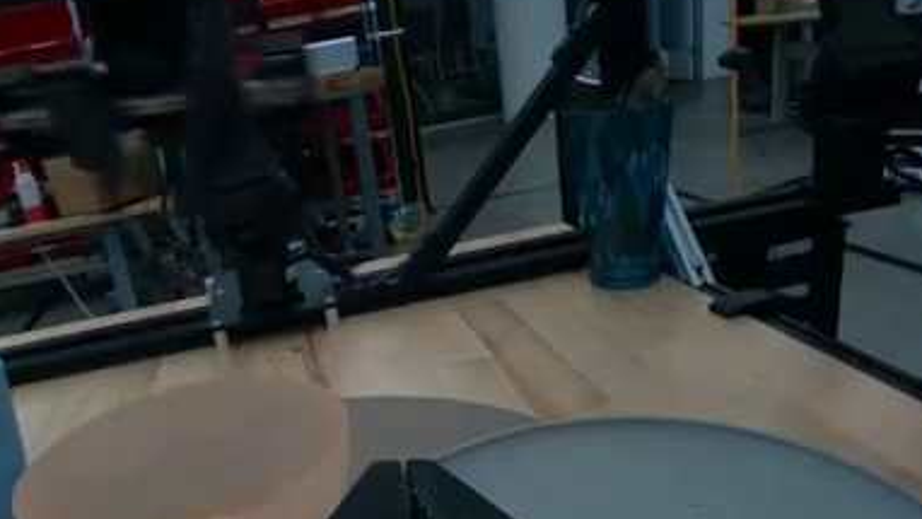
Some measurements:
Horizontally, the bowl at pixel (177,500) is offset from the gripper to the left.
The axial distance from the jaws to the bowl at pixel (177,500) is 12 inches.
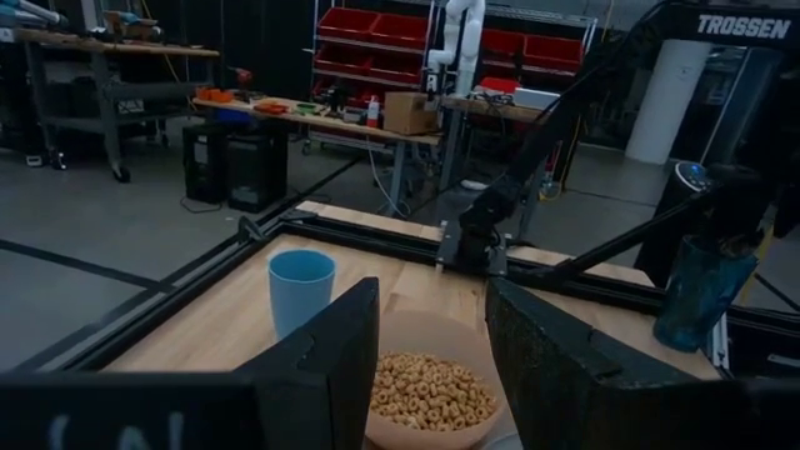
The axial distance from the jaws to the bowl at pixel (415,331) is 12 inches.
